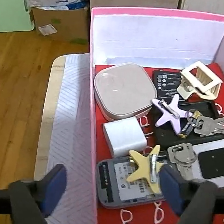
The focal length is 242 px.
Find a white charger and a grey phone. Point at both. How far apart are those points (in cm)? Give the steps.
White charger: pixel (124, 136), depth ≈ 27.0 cm
Grey phone: pixel (123, 187), depth ≈ 24.0 cm
Difference in the image plane ≈ 4.9 cm
Depth difference = 27.0 − 24.0 = 3.0 cm
Straight-line distance = √(difference in the image plane² + depth difference²) = √(4.9² + 3.0²) = 5.7 cm
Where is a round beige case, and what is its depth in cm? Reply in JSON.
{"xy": [123, 89], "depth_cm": 30.0}
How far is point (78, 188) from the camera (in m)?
0.257
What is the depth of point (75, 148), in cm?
29.2
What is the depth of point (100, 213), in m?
0.225
